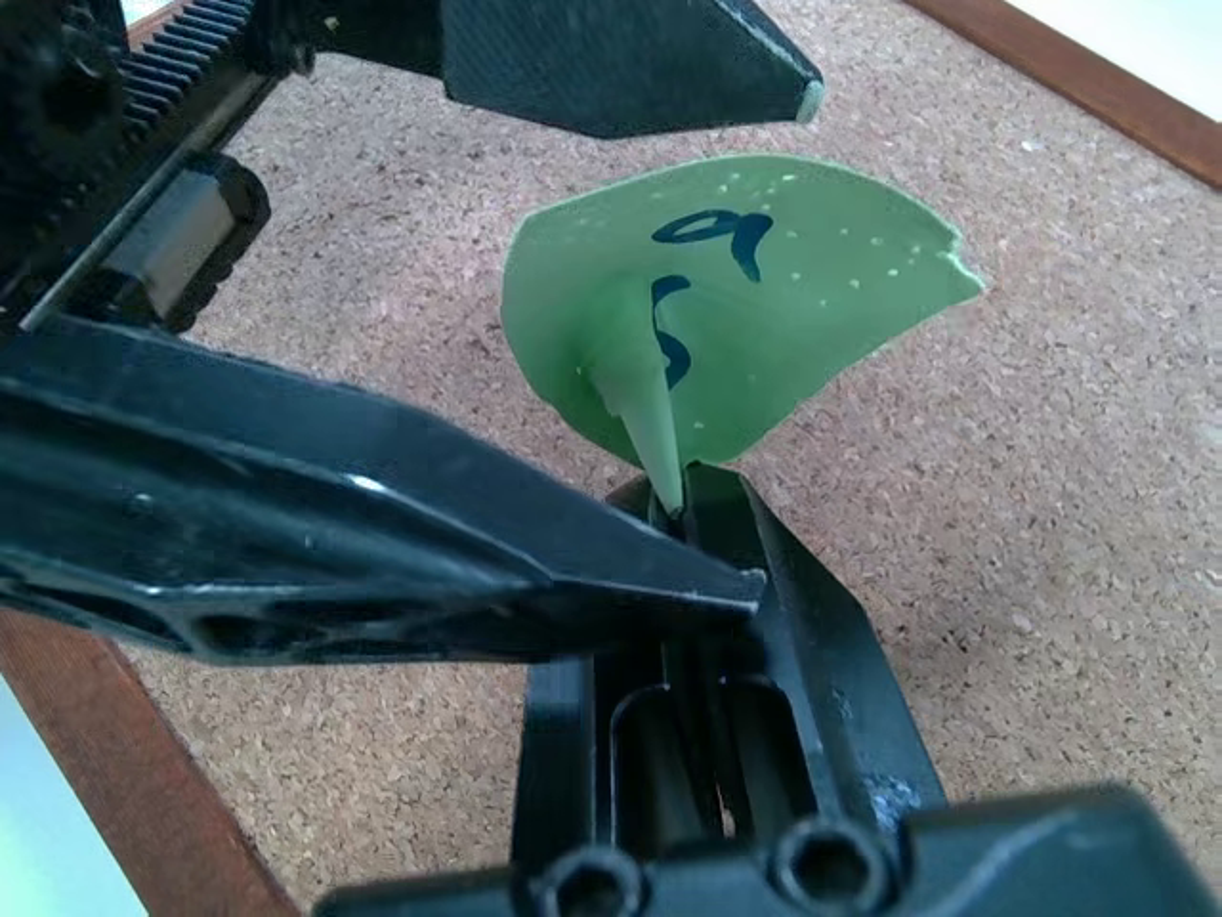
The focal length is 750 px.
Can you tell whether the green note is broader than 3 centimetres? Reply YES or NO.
YES
